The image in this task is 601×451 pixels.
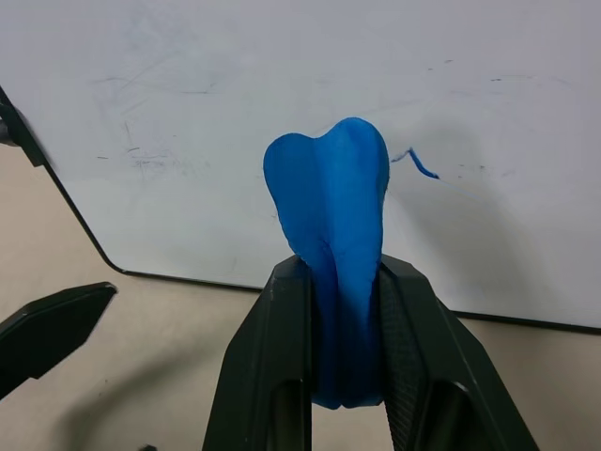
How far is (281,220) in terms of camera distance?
87 mm

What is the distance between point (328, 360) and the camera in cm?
7.6

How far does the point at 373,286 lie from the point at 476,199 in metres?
0.075

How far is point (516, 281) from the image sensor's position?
0.149m

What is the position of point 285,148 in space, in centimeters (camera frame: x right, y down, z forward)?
(-0.3, -1.9, 9.2)

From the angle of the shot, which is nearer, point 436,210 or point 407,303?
point 407,303

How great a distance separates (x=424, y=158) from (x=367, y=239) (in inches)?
2.46

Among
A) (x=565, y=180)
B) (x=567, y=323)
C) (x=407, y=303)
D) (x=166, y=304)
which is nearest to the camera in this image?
(x=407, y=303)

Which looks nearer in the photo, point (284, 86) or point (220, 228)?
point (284, 86)

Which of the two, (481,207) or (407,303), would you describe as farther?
(481,207)

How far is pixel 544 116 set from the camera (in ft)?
0.354

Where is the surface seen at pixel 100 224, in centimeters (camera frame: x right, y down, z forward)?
(-11.3, -0.1, 21.3)

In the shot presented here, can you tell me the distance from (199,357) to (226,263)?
0.051m

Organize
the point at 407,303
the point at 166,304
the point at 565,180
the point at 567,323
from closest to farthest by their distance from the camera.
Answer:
the point at 407,303
the point at 565,180
the point at 567,323
the point at 166,304

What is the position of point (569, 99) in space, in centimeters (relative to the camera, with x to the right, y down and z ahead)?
(7.7, -3.5, 10.3)

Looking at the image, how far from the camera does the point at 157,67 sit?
0.135m

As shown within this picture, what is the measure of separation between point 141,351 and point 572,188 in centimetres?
21.2

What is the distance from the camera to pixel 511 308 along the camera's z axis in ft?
0.526

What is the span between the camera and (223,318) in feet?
0.675

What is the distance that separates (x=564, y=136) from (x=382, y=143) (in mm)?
64

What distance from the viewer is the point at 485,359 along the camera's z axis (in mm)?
62

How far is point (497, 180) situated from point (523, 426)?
9.0 cm

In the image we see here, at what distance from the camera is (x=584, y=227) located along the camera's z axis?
12.6 cm
